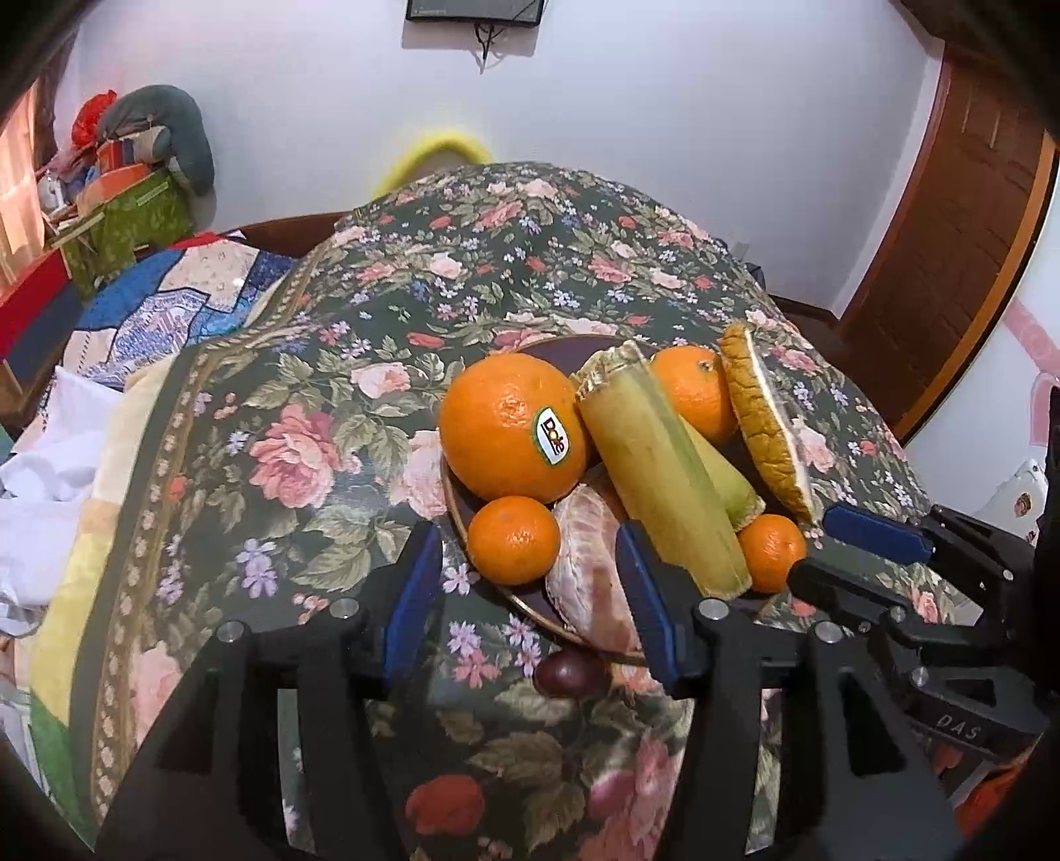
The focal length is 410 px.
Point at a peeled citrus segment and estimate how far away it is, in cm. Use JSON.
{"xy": [767, 428], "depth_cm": 17.1}
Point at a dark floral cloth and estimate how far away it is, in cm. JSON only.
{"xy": [289, 464], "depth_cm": 16.9}
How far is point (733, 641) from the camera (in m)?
0.064
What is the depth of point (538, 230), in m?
0.423
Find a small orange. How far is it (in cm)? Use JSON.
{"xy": [513, 536], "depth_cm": 13.7}
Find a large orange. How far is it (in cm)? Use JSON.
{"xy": [509, 426], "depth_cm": 14.7}
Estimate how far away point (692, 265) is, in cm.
45.1
